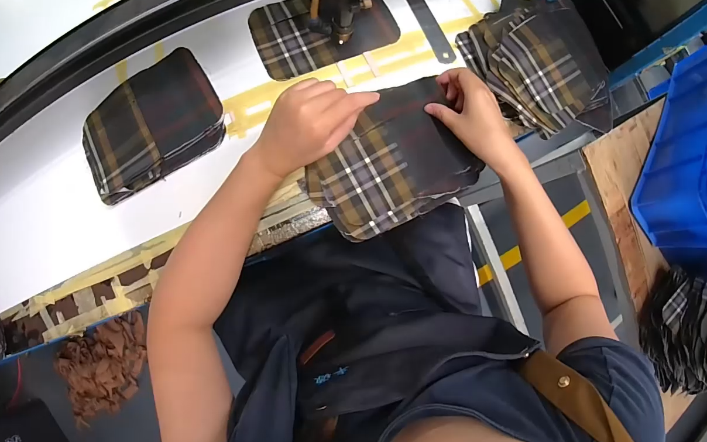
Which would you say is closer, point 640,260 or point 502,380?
point 502,380

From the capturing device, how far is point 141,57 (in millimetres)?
407

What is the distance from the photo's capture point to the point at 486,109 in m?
0.379

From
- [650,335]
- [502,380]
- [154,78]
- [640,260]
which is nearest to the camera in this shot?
[502,380]

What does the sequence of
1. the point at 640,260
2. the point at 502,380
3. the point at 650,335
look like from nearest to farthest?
the point at 502,380 < the point at 650,335 < the point at 640,260

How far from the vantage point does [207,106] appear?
1.337ft

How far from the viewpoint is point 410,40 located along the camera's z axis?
0.459 metres

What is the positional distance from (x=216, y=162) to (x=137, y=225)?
132mm

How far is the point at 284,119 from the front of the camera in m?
0.353

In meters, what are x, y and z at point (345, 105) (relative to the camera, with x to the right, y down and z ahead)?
(-0.008, -0.114, 0.344)

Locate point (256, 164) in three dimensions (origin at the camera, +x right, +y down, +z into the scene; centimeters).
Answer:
(-10.4, -5.9, 37.3)

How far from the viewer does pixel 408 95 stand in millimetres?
442

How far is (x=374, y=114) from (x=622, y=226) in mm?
486

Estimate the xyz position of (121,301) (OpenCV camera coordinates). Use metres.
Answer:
(-0.296, 0.112, 0.385)

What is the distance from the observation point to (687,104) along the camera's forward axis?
0.489m

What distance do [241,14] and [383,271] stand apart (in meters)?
0.470

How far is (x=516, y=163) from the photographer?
37.3 cm

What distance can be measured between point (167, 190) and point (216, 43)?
0.210 meters

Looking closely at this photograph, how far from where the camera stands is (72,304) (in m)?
0.373

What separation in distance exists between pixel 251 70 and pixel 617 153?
0.626 m

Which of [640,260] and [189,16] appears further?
[640,260]

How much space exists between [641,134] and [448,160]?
1.539 feet
